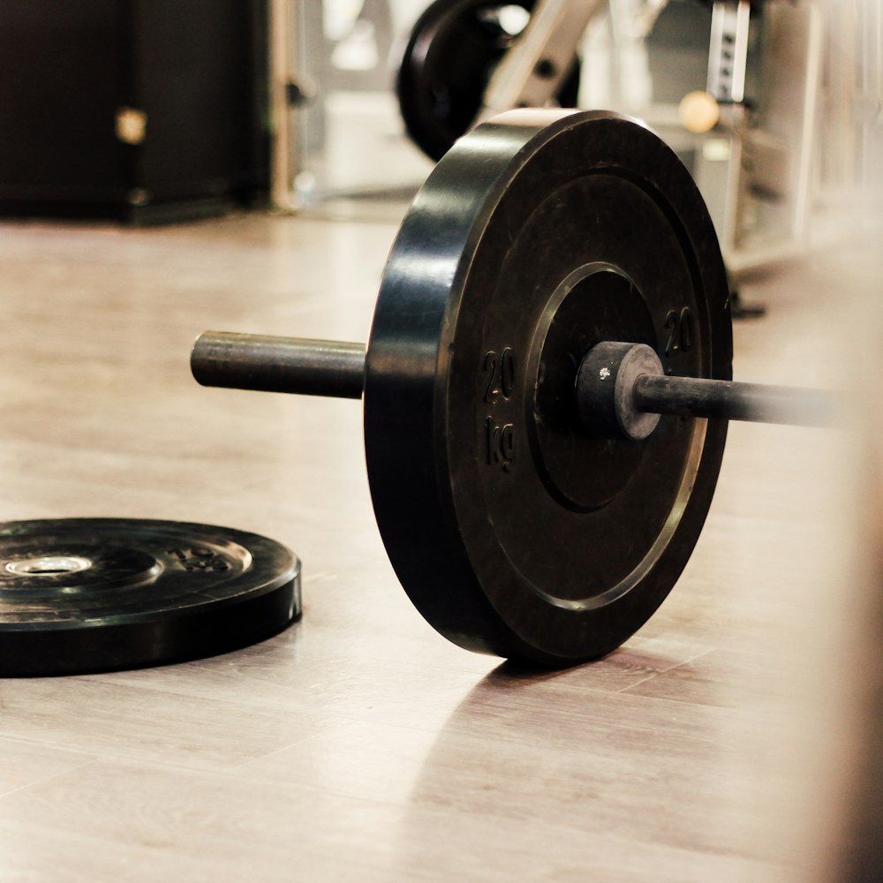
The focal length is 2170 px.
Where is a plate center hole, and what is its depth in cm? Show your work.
Position in the image: (48, 565)
Edges: (6, 568), (91, 562)
Size in pixels = sqrt((91 - 6)^2 + (568 - 562)^2) = 85 px
True size: about 7.8 cm
Depth = focal length * true size / size in pixels = 2170 * 7.8 / 85 = 199.1 cm
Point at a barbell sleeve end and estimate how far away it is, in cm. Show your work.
Position in the image: (278, 365)
Edges: (190, 356), (363, 372)
Size in pixels = sqrt((363 - 190)^2 + (372 - 356)^2) = 174 px
True size: about 15.0 cm
Depth = focal length * true size / size in pixels = 2170 * 15.0 / 174 = 187.1 cm
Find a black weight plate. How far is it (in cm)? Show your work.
Position in the image: (510, 380)
Edges: (519, 653), (568, 115)
Size in pixels = sqrt((568 - 519)^2 + (653 - 115)^2) = 540 px
True size: about 42.9 cm
Depth = focal length * true size / size in pixels = 2170 * 42.9 / 540 = 172.4 cm
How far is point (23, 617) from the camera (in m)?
1.835
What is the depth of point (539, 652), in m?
1.774
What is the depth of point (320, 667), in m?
1.888
